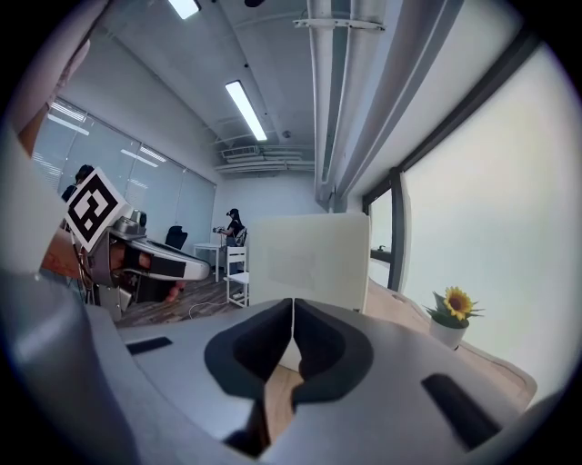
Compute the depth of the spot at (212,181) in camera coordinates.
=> 3.18 meters
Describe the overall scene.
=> A fisheye view shows a bright indoor room with white walls, exposed ceiling pipes and long ceiling lights. Dark gripper jaws are in the foreground, with an upright pale panel beyond them and large bright windows on the right. A person in dark clothing is by a white table in the background, and more equipment is on the left.
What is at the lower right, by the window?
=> It is a yellow sunflower with green leaves in a white pot.
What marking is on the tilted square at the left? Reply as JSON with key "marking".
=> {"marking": "black and white fiducial-style pattern"}
